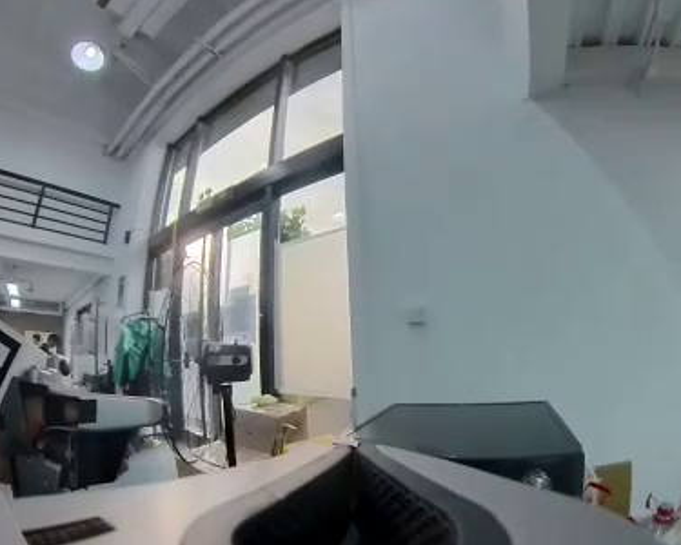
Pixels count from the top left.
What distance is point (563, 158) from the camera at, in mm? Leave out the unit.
1118
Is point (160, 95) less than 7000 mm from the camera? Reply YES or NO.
YES
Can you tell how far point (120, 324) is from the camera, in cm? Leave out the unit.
357.2
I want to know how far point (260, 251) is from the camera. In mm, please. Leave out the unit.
2459
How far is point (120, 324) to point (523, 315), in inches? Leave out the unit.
193.7
